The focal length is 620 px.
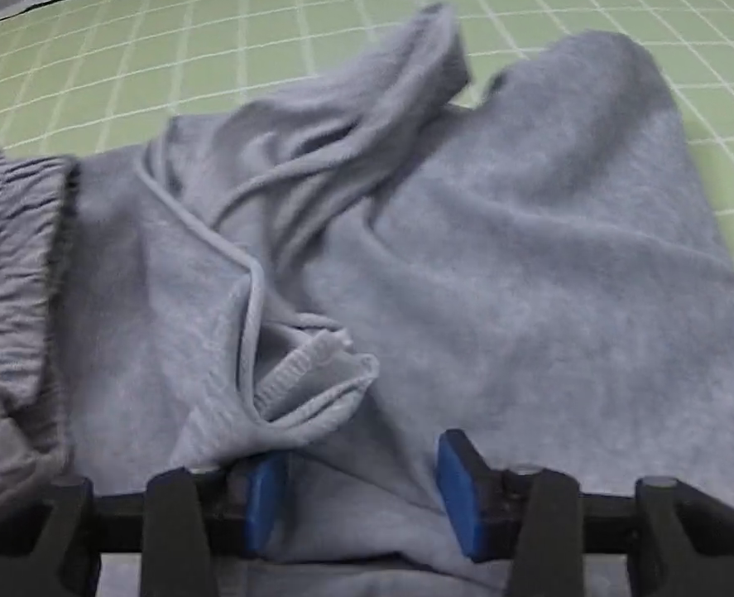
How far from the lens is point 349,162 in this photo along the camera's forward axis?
0.201 metres

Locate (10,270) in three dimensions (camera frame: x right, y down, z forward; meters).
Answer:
(-0.126, -0.009, 0.191)

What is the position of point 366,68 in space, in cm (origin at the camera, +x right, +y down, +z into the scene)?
(0.0, -9.0, 22.9)

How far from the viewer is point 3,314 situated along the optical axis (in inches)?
7.05

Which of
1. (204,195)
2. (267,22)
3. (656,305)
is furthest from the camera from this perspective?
(267,22)

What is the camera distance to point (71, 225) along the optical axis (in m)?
0.193

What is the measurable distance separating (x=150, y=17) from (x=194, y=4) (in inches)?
1.32

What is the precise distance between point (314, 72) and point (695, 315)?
23.2 cm

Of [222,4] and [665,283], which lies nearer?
[665,283]

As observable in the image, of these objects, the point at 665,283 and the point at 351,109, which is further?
the point at 351,109

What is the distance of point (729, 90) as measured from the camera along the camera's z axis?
0.291m

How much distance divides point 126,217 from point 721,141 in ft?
0.897

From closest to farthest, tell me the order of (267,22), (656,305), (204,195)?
(656,305)
(204,195)
(267,22)

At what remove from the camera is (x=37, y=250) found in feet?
0.615

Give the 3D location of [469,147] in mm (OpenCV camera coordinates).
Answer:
(37, -54, 213)

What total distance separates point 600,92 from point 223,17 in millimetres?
265

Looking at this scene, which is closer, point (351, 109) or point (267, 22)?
point (351, 109)

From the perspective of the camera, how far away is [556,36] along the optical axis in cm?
32.7

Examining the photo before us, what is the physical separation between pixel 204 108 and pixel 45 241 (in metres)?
0.143

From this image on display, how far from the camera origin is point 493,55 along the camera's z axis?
317 millimetres

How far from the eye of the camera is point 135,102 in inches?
12.42

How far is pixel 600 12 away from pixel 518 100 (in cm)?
19.2

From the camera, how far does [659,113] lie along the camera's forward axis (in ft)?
0.742
